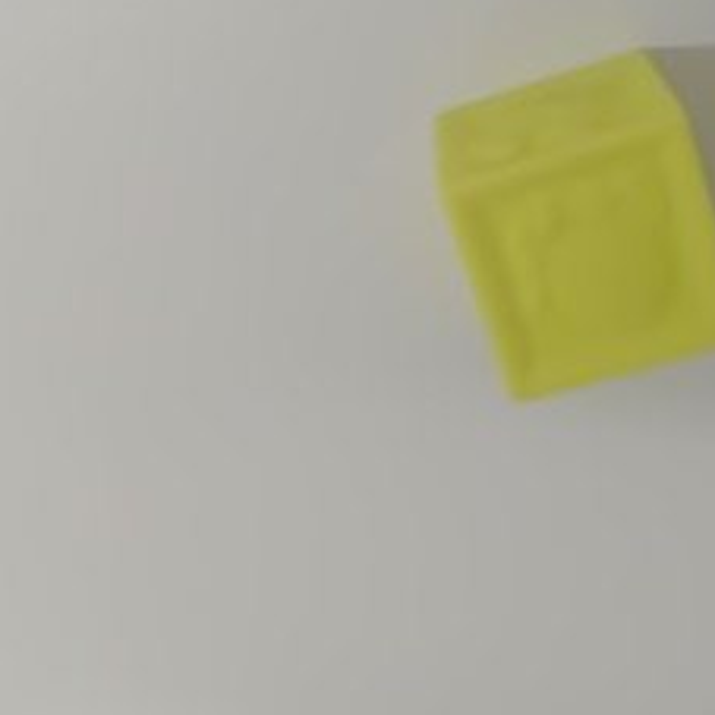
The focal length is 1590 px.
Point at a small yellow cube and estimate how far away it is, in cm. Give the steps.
Pixel: (581, 212)
Opposite edges: (542, 83), (628, 370)
Apparent size = √((628 - 542)² + (370 - 83)²) = 300 px
Actual size ≈ 6.9 cm
Depth = focal length · actual size / apparent size = 1590 · 6.9 / 300 = 36.6 cm
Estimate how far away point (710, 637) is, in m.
0.43
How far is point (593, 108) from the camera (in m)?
0.35
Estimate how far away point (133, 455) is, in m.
0.41
